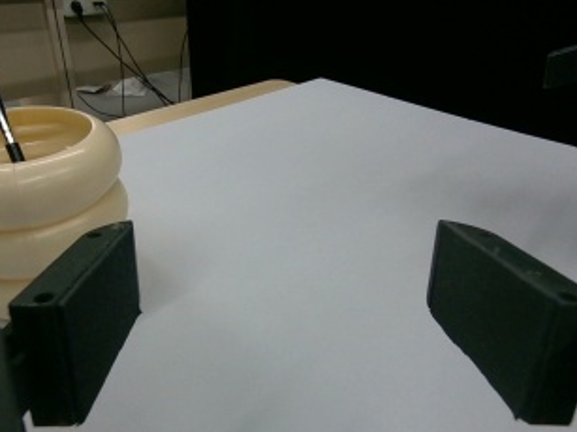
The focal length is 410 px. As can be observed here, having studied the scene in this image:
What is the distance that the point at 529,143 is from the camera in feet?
1.723

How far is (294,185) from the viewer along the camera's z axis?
1.272ft

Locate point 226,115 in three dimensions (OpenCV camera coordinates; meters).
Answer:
(-0.080, -0.129, 0.520)

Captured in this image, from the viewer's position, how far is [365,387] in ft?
0.715

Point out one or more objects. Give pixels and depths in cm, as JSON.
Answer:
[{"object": "cream ribbed pot", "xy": [14, 207], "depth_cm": 18.0}]

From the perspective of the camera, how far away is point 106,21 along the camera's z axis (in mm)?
1447

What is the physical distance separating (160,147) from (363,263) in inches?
10.04

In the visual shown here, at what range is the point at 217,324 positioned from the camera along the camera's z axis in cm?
24.1

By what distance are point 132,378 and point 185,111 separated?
0.445 meters

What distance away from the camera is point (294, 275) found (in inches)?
11.19

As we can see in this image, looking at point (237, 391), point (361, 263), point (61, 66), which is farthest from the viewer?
point (61, 66)

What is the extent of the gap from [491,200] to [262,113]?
28.8 centimetres

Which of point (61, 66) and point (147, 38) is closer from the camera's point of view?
point (61, 66)

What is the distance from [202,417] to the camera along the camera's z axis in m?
0.193

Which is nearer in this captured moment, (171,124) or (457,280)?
(457,280)

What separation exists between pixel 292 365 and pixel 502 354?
167mm

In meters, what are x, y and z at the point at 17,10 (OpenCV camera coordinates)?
(-0.900, -0.687, 1.273)

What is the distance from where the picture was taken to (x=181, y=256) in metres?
0.289
